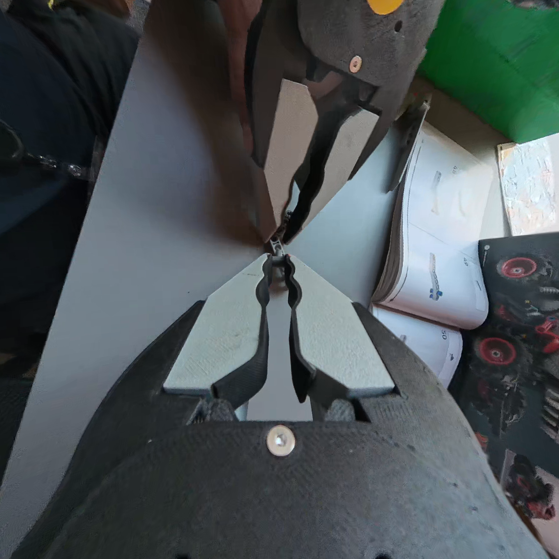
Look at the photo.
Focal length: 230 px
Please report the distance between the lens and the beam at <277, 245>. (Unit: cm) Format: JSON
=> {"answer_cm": 19.1}
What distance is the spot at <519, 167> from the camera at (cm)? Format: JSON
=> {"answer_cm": 29.5}
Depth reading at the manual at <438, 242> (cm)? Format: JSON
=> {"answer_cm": 23.7}
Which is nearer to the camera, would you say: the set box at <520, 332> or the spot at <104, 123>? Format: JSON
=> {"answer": "set box at <520, 332>"}
